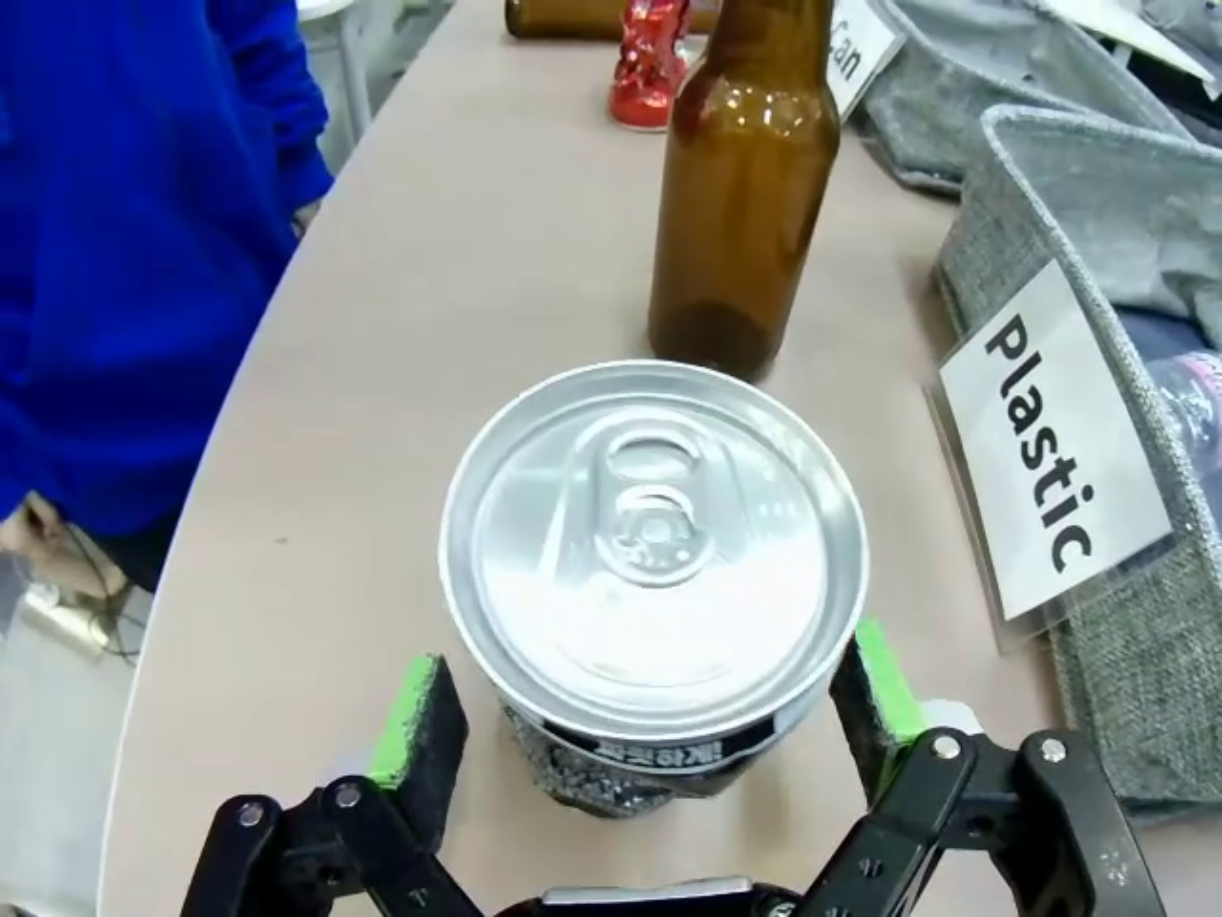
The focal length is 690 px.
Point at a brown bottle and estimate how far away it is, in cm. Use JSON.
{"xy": [743, 191], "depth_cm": 19.1}
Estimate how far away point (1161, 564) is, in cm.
15.1
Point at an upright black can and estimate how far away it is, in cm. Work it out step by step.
Pixel: (655, 554)
Edge pixels: (558, 374), (757, 758)
Span in the image = sqrt((757 - 558)^2 + (758 - 374)^2) = 433 px
Physical span ≈ 5.7 cm
Depth = focal length * physical span / span in the image = 690 * 5.7 / 433 = 9.1 cm
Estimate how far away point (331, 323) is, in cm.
27.9
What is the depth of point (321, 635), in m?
0.202
